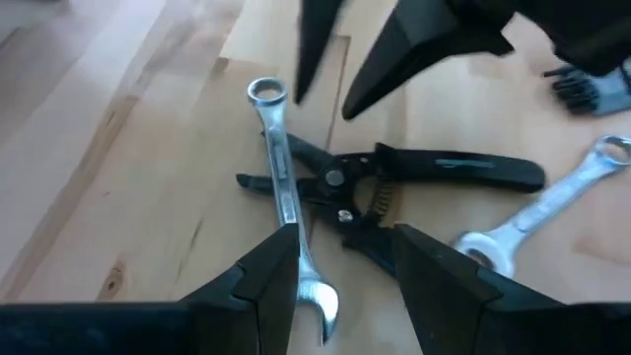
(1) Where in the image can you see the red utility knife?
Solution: I can't spot any red utility knife.
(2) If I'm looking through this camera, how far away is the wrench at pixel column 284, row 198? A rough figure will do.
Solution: It's 158mm away.
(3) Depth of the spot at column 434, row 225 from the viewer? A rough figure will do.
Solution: The spot at column 434, row 225 sits about 163mm away.
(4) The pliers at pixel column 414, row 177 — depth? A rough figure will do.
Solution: That's 172mm.
